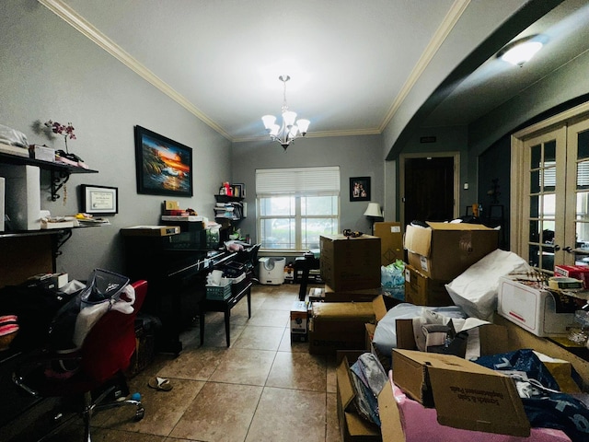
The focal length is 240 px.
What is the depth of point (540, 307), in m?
1.078
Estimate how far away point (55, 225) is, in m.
1.438
